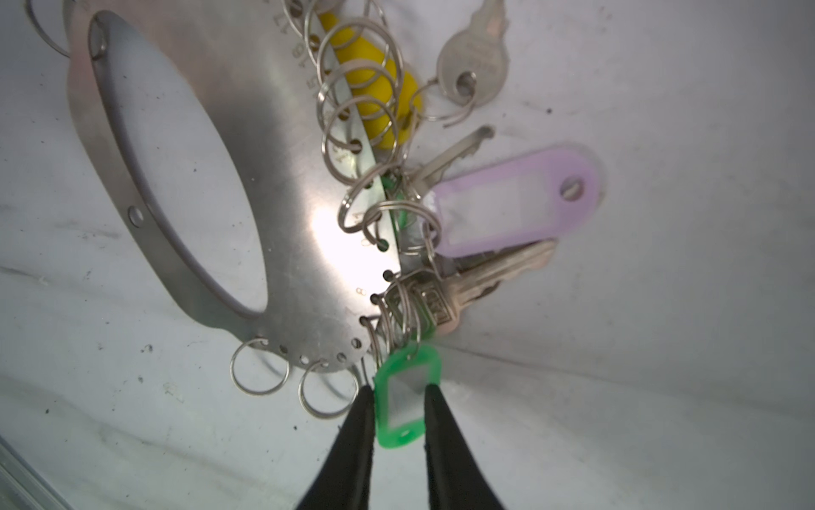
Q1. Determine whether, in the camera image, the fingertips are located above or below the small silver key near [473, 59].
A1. below

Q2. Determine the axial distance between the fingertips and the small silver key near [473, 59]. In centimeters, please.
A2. 3.0 cm

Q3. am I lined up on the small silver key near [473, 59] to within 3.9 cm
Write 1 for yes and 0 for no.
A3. 0

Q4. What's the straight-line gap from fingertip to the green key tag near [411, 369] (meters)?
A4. 0.016 m

